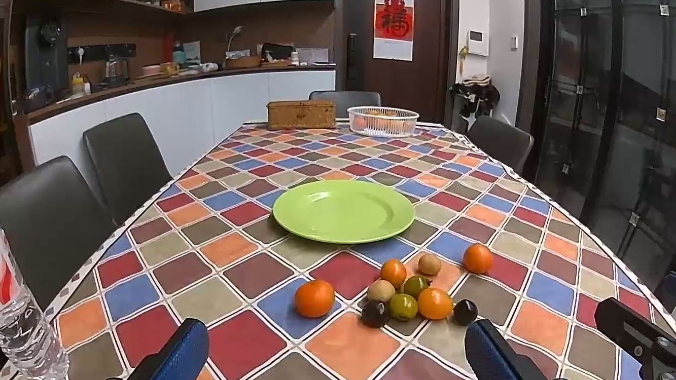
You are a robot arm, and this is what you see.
### Which way along the image's horizontal axis does the orange fruit at (313, 296) need to go to meet the dark round fruit at (465, 312)? Reply with left or right.
Right.

### Would the orange fruit at (313, 296) turn out too wide for fingers spreading to 0.8 in?
Yes.

### Toward which side of the frame must the dark round fruit at (465, 312) be moved to get to the woven box at (316, 113)? Say left or right.
Left.

